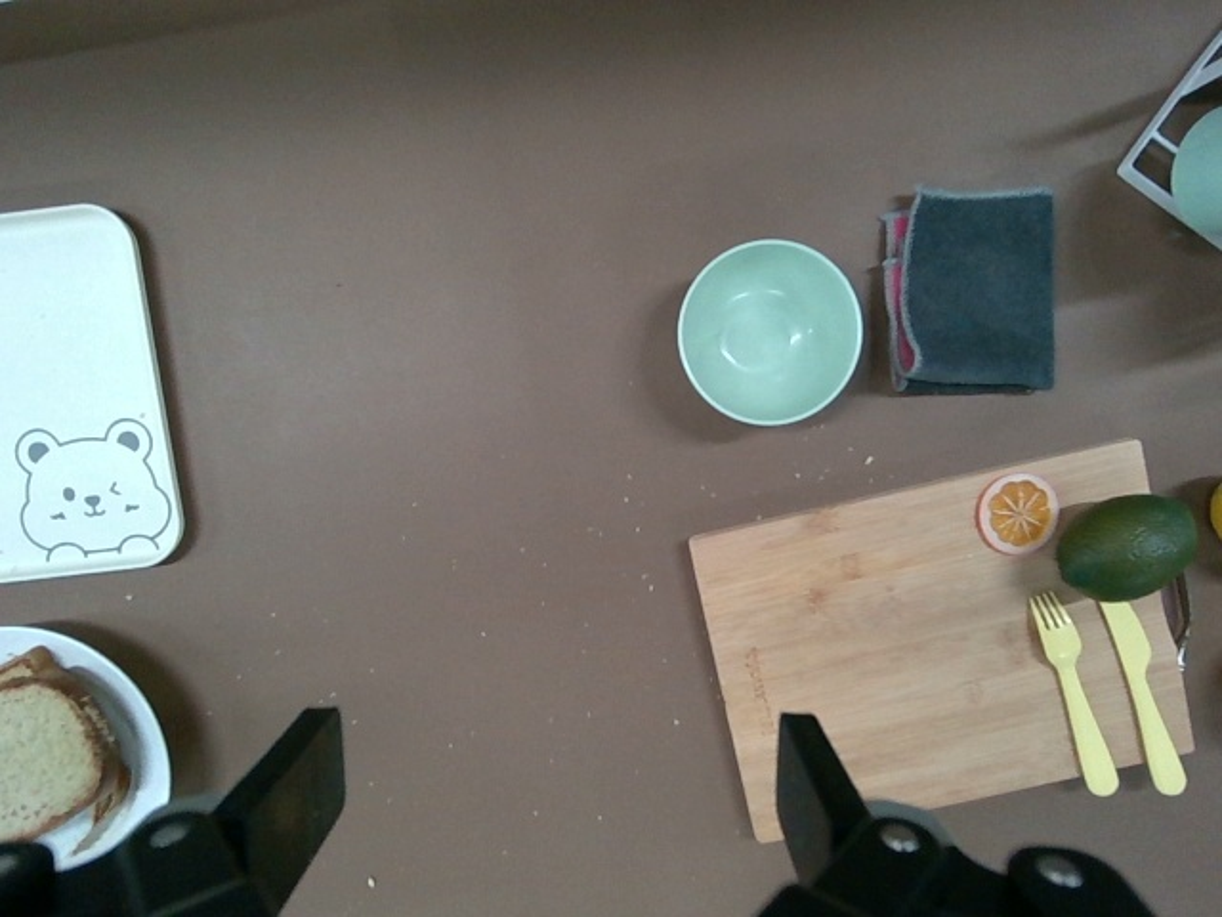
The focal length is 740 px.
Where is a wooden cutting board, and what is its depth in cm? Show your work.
Position in the image: (867, 616)
Endpoints: (914, 489), (979, 798)
Span in the image = sqrt((979 - 914)**2 + (798 - 489)**2) = 316 px
Actual span ~ 23.7 cm
Depth = focal length * actual span / span in the image = 740 * 23.7 / 316 = 55.5 cm
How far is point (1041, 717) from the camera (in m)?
0.54
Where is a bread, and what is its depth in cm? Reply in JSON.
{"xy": [62, 765], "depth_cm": 51.7}
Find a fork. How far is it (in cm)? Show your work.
Position in the image: (1058, 635)
Endpoints: (1045, 592), (1109, 792)
Span in the image = sqrt((1109 - 1045)**2 + (792 - 592)**2) = 210 px
Actual span ~ 15.7 cm
Depth = focal length * actual span / span in the image = 740 * 15.7 / 210 = 55.3 cm
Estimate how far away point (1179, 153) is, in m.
0.46
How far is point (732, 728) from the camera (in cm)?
54.5
